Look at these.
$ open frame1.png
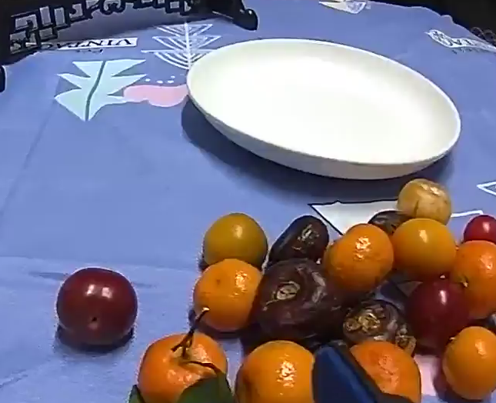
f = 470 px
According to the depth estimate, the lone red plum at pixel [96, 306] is 21.6 cm from the camera.
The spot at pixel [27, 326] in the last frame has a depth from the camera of 23.1 cm.
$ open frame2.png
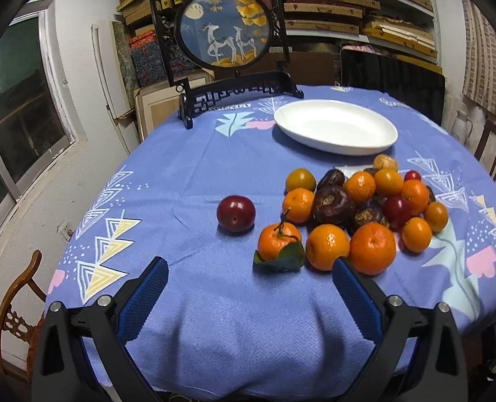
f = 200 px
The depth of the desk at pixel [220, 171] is 31.3 cm.
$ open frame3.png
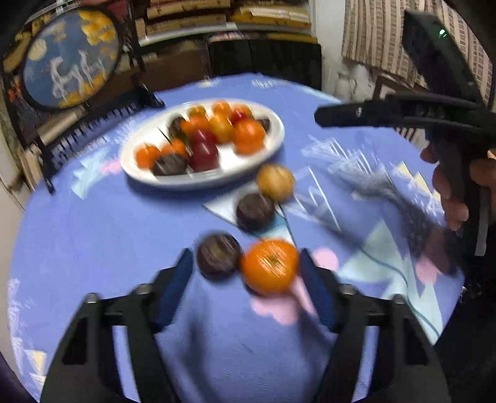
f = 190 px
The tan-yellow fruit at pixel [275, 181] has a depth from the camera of 19.0 cm.
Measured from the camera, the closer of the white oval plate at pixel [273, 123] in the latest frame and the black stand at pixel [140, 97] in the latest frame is the white oval plate.
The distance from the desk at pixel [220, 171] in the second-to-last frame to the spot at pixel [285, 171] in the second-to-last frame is 10.1 cm.
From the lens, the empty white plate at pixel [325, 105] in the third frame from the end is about 46.5 cm away.
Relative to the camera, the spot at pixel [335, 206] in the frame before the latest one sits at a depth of 17.2 cm.
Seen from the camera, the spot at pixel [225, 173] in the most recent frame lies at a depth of 19.5 cm.
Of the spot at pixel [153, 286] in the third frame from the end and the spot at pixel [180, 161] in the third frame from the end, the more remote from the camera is the spot at pixel [180, 161] in the third frame from the end.
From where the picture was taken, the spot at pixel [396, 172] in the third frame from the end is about 34.4 cm away.
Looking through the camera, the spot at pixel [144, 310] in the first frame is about 25.2 cm away.
